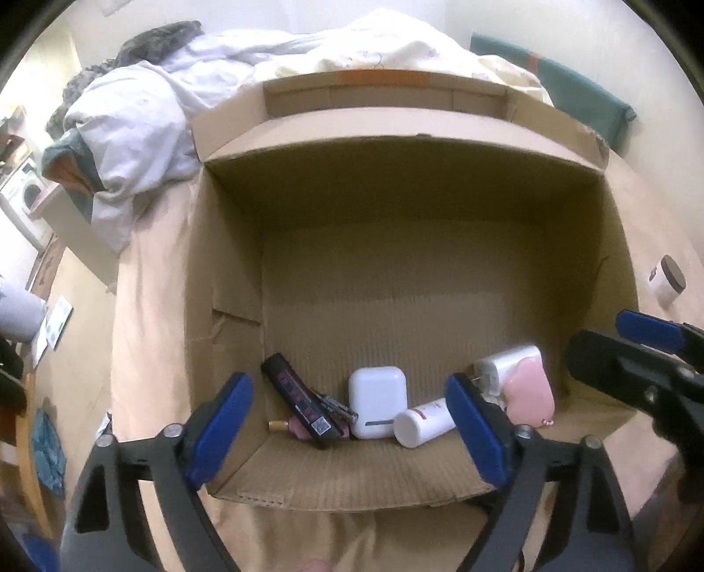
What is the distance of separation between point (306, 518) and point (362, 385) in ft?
0.373

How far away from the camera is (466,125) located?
155mm

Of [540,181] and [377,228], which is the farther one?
[377,228]

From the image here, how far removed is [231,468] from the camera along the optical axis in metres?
0.120

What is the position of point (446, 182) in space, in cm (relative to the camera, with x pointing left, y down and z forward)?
(-6.4, -7.7, 16.0)

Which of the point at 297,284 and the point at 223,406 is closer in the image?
the point at 223,406

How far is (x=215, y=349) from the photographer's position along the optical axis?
13.2 cm

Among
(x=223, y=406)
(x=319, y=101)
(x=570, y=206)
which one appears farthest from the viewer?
(x=319, y=101)

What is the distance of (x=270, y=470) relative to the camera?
132mm

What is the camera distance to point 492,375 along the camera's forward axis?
16.4cm

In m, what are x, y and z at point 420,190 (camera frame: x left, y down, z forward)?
(-0.049, -0.074, 0.171)

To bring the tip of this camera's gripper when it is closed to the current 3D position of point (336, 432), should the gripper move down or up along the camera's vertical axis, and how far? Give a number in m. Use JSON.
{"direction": "down", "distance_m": 0.055}

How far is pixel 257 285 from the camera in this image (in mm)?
205

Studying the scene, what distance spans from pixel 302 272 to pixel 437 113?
189 millimetres

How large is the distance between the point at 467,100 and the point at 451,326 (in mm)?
255

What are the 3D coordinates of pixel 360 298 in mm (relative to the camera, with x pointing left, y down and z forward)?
(-9, -1, 211)

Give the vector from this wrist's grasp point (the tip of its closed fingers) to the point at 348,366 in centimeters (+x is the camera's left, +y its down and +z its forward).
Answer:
(0.1, 1.6, 7.0)

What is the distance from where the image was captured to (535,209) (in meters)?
0.187

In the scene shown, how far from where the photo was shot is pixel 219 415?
7.9 cm

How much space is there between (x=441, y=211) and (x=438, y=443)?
0.175 meters

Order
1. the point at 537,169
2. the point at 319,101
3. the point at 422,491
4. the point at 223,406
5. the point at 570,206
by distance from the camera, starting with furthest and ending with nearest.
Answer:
1. the point at 319,101
2. the point at 570,206
3. the point at 537,169
4. the point at 422,491
5. the point at 223,406

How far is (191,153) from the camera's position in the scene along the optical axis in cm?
36.4

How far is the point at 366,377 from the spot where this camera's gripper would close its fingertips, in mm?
58

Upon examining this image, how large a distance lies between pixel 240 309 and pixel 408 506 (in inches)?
5.98

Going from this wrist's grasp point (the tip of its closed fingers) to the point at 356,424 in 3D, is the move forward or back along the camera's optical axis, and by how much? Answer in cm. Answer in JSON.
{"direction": "forward", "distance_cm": 4.5}

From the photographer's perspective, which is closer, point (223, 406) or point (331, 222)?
point (223, 406)

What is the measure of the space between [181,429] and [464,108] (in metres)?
0.359
